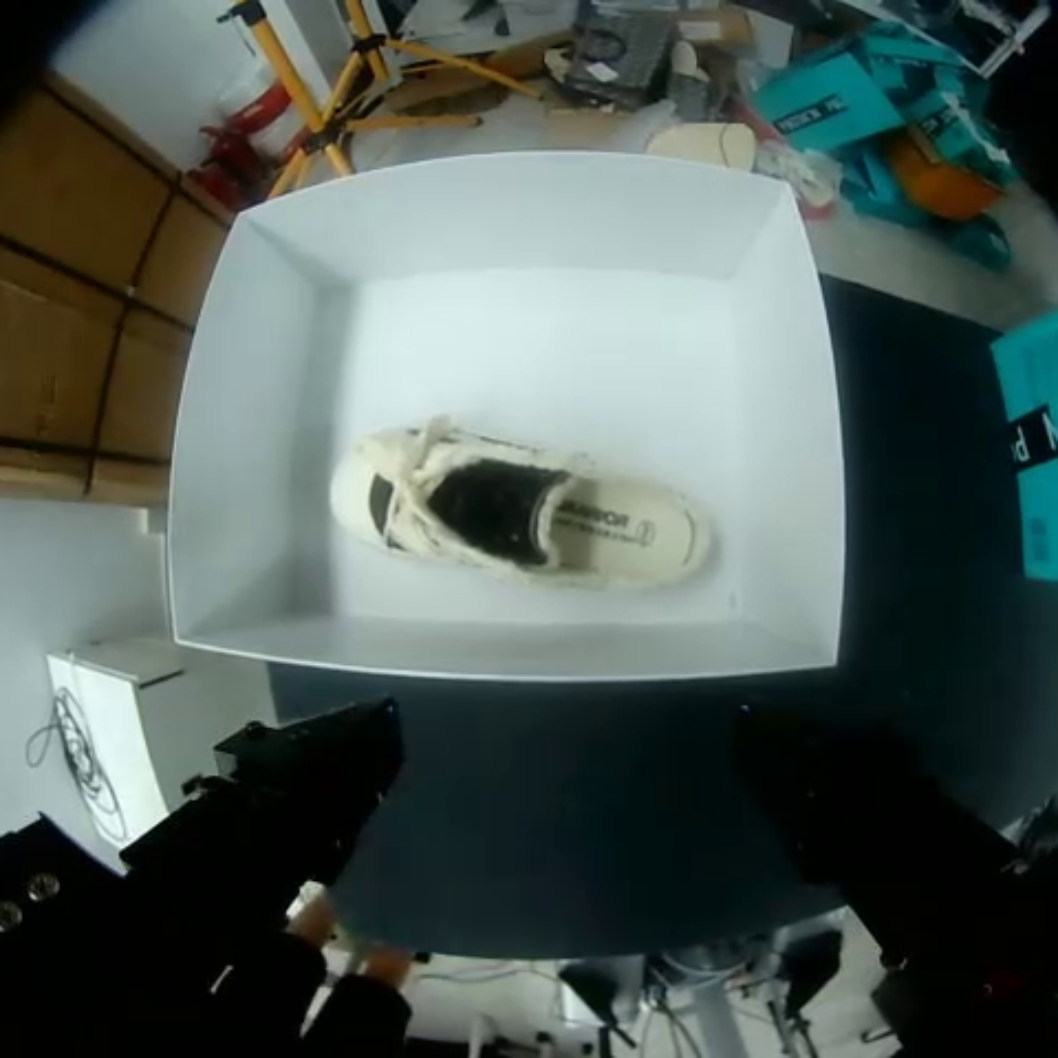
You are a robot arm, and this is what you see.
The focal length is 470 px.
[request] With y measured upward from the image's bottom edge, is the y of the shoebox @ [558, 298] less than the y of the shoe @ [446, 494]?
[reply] no
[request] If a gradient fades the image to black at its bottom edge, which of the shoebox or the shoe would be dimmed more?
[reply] the shoe
